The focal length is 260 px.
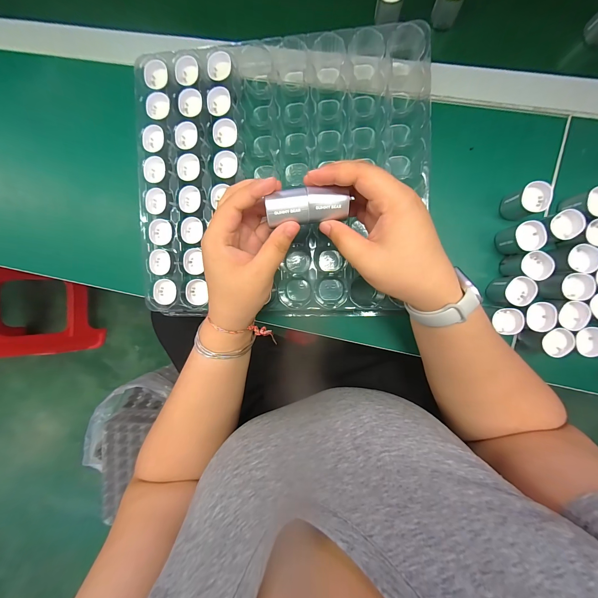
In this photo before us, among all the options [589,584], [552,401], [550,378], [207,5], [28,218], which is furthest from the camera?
[207,5]

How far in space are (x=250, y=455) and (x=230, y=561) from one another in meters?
0.067

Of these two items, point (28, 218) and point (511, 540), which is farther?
point (28, 218)

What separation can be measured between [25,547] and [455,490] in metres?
2.066

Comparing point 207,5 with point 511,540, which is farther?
point 207,5

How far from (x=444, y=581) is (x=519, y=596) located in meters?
0.031

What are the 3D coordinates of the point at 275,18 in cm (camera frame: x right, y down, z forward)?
(-10.9, -128.1, 119.7)

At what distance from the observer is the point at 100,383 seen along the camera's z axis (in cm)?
117.9

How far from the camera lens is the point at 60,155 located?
1.454 ft

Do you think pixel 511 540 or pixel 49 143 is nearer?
pixel 511 540

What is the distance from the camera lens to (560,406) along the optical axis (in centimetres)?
26.2

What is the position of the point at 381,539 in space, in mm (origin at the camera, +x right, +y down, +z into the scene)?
(48, 141, 153)

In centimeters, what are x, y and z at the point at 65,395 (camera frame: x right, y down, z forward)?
(-106.0, 43.6, 119.0)

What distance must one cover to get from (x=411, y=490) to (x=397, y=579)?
0.154 feet

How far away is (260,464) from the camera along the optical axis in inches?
8.58

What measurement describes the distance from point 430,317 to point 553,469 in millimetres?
139

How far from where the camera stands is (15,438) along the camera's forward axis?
1.255m

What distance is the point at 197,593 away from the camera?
0.519 ft

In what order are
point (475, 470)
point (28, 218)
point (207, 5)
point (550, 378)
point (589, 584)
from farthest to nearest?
1. point (207, 5)
2. point (28, 218)
3. point (550, 378)
4. point (475, 470)
5. point (589, 584)

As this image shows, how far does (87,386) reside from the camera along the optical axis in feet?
3.863

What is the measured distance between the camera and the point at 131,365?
1.196 metres

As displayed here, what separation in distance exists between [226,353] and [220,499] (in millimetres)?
118

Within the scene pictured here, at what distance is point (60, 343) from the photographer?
1.024 meters
